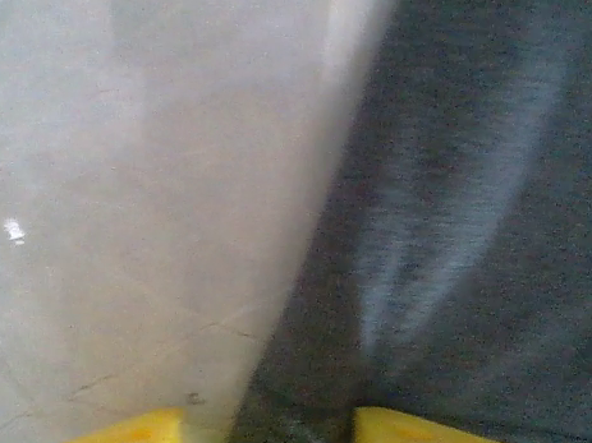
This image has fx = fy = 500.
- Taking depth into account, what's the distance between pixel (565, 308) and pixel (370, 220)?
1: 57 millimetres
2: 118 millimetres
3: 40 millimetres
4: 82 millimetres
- 3: 40 millimetres
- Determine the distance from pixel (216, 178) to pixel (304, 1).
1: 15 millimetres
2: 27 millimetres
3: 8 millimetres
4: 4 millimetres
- 2: 27 millimetres
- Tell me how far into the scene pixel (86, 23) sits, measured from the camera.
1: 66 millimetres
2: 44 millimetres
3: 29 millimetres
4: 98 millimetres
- 1: 66 millimetres
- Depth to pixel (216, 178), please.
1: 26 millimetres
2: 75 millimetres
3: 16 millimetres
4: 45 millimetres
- 2: 75 millimetres
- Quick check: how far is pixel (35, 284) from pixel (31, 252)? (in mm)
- 5 millimetres
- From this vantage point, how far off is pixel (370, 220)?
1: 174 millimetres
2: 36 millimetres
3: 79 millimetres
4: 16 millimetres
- 3: 79 millimetres
